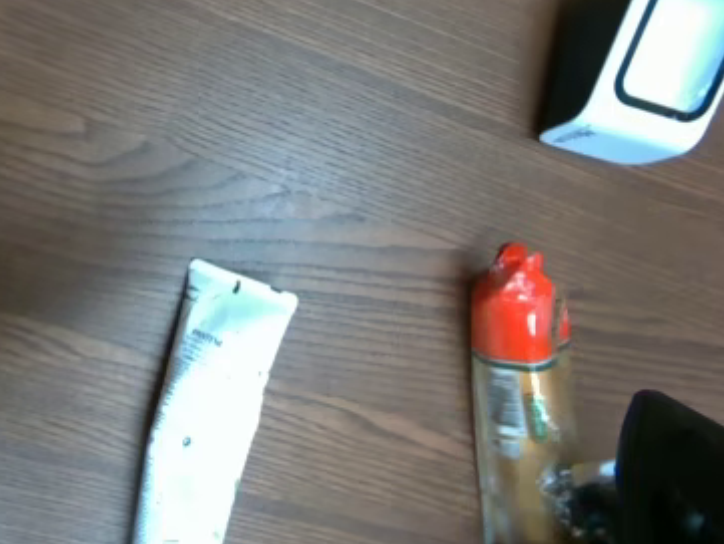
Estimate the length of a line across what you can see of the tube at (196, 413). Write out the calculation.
Physical span ≈ 6.0 cm
Opposite edges: (158, 405), (256, 428)
Span in the image = sqrt((256 - 158)^2 + (428 - 405)^2) = 101 px
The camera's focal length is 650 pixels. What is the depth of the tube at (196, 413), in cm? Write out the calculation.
Depth = focal length * physical span / span in the image = 650 * 6.0 / 101 = 38.6 cm
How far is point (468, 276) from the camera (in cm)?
44.5
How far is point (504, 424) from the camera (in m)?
0.425
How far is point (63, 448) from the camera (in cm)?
38.5
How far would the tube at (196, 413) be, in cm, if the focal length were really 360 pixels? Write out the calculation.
Depth = focal length * physical span / span in the image = 360 * 6.0 / 101 = 21.4 cm
